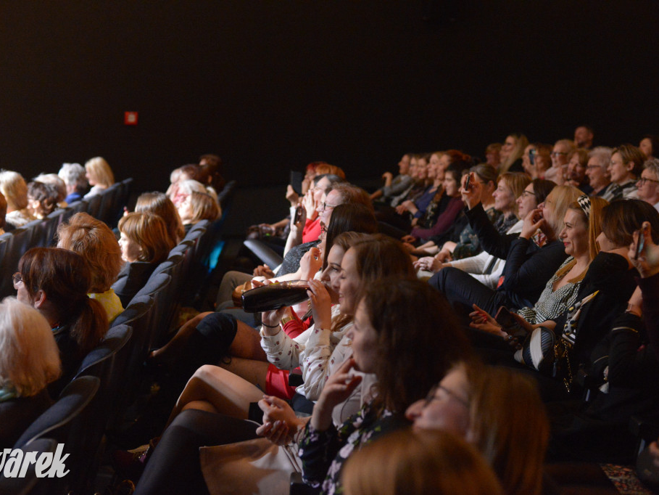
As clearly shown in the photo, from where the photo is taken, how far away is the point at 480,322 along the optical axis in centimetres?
242

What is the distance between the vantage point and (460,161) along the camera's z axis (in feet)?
16.1

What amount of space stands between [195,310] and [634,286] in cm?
239

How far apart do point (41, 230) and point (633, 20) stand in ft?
24.0

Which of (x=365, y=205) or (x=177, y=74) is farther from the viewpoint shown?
(x=177, y=74)

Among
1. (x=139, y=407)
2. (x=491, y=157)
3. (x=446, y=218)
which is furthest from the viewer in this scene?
(x=491, y=157)

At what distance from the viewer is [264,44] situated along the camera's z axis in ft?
25.3

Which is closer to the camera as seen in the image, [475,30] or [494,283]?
[494,283]

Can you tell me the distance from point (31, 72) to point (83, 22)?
885 mm

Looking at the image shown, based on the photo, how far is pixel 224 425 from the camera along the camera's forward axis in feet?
5.66

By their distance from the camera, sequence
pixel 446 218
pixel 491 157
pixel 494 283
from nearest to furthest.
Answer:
pixel 494 283, pixel 446 218, pixel 491 157

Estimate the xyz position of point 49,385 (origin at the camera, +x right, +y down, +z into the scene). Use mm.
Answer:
(-810, 400, 1755)

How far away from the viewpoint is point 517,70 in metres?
8.01

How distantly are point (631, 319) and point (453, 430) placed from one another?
1077mm

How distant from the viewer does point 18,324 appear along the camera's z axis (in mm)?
1448

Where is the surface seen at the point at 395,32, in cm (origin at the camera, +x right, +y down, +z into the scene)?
(86, -279, 790)

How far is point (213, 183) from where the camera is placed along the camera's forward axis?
628cm

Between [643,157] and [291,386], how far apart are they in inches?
124

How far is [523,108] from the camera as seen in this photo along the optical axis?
811 cm

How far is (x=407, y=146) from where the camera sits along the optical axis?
8.25m

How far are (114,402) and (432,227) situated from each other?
360 cm

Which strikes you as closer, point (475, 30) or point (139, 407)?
point (139, 407)

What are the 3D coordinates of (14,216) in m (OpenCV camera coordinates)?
(-2.23, -0.22, 4.28)
